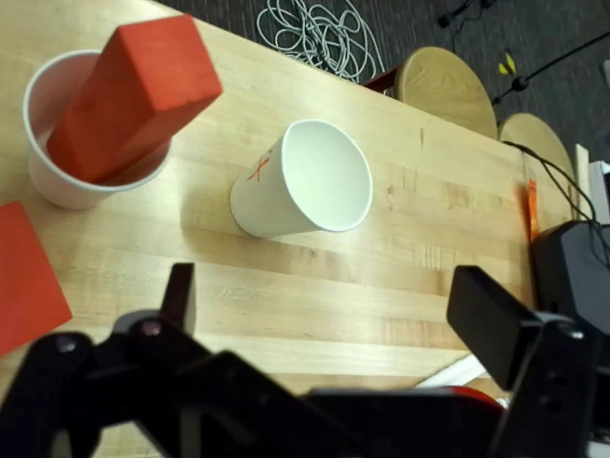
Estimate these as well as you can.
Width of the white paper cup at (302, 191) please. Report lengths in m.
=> Around 0.102m across.
